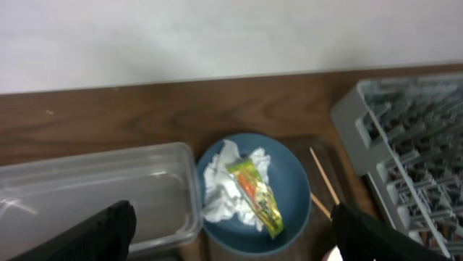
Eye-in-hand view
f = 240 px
Robot, is the snack wrapper at column 256, row 191 under 24 centimetres from your finger tips?
no
